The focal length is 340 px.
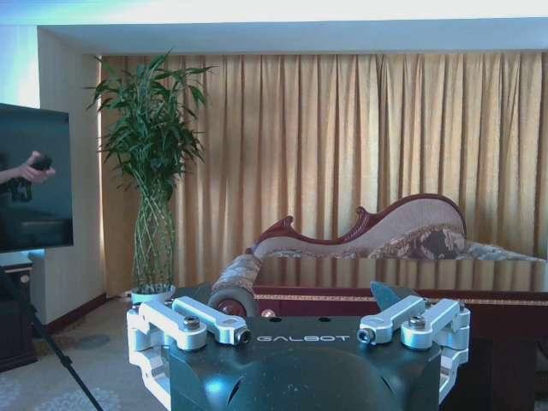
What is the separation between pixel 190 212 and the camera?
3208 mm

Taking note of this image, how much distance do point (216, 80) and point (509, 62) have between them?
267.8cm

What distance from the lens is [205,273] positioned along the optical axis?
10.624ft

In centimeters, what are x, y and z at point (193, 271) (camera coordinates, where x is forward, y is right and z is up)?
(323.1, -78.2, -59.4)

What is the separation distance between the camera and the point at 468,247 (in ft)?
7.644

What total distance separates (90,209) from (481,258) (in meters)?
3.096

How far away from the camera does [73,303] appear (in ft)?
9.220

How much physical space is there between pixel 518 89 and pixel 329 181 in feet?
6.248

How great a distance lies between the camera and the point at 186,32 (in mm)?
2483

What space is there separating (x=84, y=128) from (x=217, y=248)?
1.595 meters

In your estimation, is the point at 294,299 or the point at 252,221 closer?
the point at 294,299

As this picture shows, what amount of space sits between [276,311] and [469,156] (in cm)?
282.0

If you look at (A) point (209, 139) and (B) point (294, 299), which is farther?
(A) point (209, 139)

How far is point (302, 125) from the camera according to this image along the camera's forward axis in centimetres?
312.7

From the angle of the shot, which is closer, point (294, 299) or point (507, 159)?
point (294, 299)

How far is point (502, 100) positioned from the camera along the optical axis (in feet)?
10.027

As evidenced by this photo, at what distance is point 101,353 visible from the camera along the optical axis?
2271mm

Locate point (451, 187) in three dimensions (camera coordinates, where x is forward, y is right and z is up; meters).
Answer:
(3.108, 1.632, 0.212)

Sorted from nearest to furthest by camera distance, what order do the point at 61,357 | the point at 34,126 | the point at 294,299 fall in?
the point at 294,299, the point at 61,357, the point at 34,126

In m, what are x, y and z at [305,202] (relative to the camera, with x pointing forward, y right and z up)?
(3.160, 0.278, 0.070)

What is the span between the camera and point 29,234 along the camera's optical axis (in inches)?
87.51

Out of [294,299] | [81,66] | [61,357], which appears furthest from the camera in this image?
[81,66]

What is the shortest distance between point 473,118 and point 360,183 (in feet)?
3.869
